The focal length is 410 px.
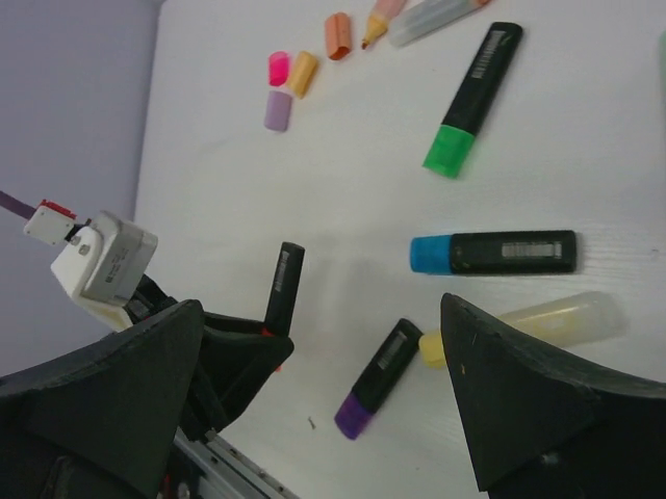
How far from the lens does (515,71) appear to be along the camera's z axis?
0.267m

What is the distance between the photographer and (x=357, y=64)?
1.242ft

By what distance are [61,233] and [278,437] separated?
0.925ft

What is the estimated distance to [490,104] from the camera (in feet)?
0.897

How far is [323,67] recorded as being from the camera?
41.5 cm

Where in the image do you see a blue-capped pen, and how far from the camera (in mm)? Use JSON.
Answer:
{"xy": [489, 253], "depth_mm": 253}

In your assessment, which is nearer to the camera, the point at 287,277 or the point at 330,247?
the point at 287,277

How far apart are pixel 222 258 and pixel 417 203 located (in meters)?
0.299

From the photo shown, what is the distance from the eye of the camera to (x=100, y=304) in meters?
0.214

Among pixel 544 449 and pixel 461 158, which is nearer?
pixel 544 449

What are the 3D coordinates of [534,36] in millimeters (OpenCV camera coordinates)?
(128, -138, 260)

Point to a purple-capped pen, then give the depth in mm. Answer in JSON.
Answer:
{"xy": [380, 379], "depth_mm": 305}

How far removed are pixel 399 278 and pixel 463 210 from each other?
0.072 metres

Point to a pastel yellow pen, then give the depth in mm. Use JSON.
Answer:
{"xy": [531, 324], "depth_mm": 230}

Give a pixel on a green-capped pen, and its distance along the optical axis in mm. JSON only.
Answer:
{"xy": [474, 99], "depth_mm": 272}

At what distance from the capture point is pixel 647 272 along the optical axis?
8.10 inches

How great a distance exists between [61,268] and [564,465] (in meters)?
0.236

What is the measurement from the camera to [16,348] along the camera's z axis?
2.282 feet

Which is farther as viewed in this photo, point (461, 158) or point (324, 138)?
point (324, 138)

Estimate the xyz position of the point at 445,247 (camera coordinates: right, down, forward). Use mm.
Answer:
(74, -3, 273)

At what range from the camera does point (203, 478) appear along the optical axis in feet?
1.627
